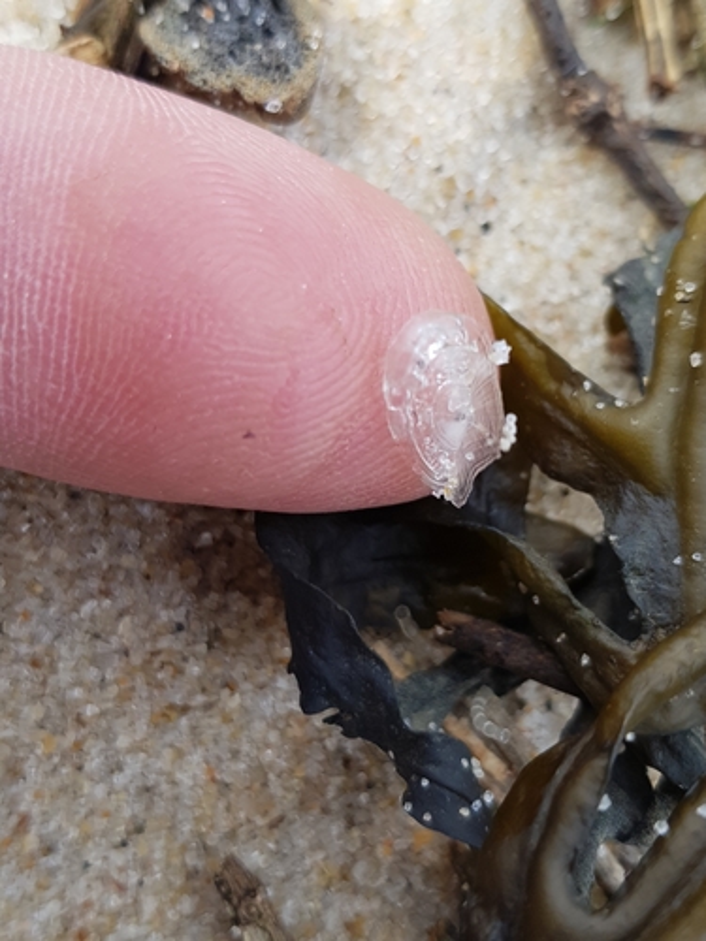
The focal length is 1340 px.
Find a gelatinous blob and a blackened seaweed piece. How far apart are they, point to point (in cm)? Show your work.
Gelatinous blob: pixel (445, 399), depth ≈ 5.6 cm
Blackened seaweed piece: pixel (371, 699), depth ≈ 5.7 cm
Offset in the image plane ≈ 1.3 cm
Depth offset = 5.7 - 5.6 = 0.1 cm
Total distance = √(offset in the image plane² + depth offset²) = √(1.3² + 0.1²) = 1.3 cm
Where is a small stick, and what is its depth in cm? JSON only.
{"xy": [503, 650], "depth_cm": 5.9}
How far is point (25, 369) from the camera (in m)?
0.050
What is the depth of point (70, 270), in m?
0.049
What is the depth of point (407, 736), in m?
0.056
